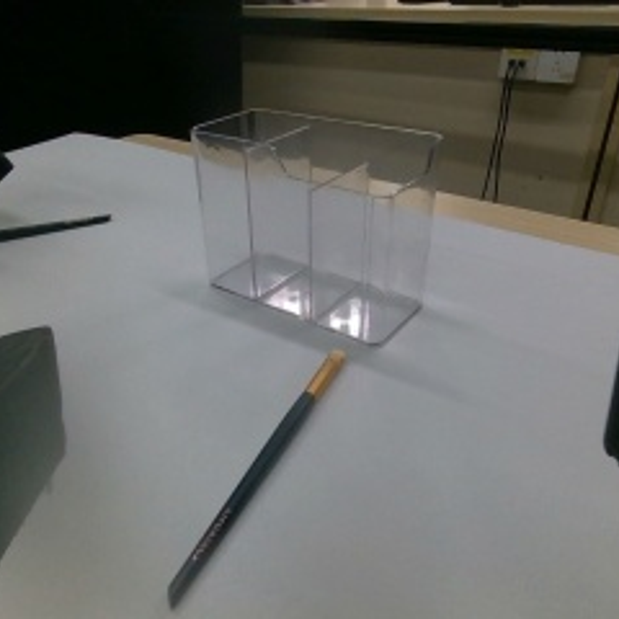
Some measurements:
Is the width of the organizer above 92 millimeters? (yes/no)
Yes
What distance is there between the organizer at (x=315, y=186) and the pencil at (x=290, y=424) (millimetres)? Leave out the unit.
115
